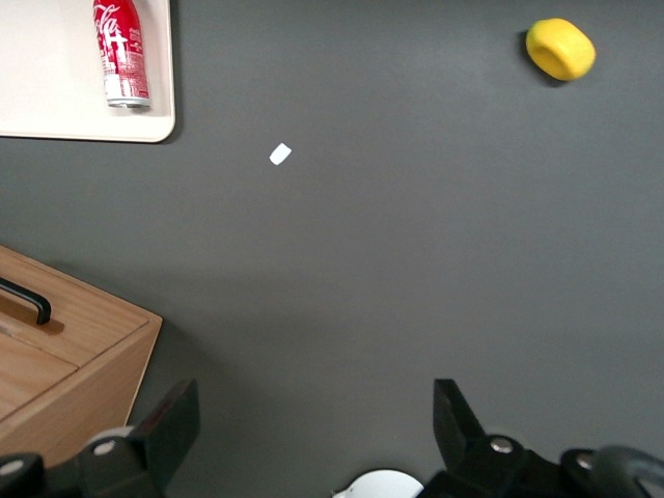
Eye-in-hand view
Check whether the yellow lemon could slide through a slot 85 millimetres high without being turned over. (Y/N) Y
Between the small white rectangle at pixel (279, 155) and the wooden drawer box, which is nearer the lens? the wooden drawer box
